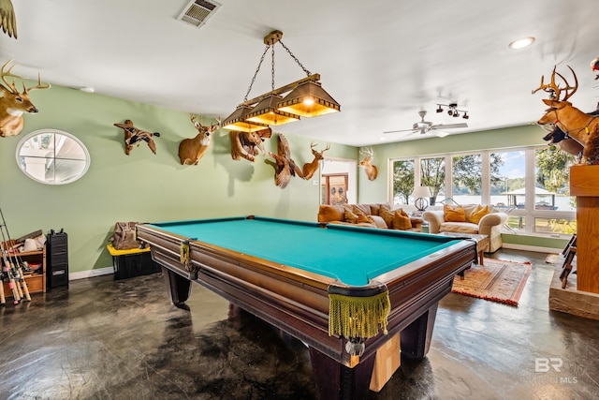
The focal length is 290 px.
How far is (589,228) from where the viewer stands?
107 inches

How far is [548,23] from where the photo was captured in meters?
2.22

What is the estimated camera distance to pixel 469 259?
5.85 feet

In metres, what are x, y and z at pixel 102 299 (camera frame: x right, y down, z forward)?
(-2.17, 1.09, 3.13)

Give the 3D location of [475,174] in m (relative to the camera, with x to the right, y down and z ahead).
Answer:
(3.99, -0.57, 6.45)

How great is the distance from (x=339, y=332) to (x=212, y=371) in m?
1.32

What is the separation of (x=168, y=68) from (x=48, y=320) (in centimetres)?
271

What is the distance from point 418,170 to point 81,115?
695cm

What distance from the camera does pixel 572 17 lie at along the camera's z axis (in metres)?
2.14

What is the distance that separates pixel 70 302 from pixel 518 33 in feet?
16.3

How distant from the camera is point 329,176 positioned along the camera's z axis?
980 cm

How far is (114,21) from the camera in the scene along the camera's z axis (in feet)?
7.29

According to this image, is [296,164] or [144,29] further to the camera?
[296,164]

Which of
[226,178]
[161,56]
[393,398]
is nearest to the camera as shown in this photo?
[393,398]

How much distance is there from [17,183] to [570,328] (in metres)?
5.95

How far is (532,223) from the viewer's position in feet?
18.7

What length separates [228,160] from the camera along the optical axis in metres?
5.37

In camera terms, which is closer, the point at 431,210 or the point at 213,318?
the point at 213,318

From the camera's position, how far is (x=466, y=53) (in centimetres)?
274

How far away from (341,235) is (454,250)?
938 mm

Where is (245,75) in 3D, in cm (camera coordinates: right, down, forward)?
(-62, -143, 328)

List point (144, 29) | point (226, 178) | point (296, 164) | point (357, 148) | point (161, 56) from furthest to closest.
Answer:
point (357, 148), point (296, 164), point (226, 178), point (161, 56), point (144, 29)

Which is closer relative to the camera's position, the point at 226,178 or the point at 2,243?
the point at 2,243
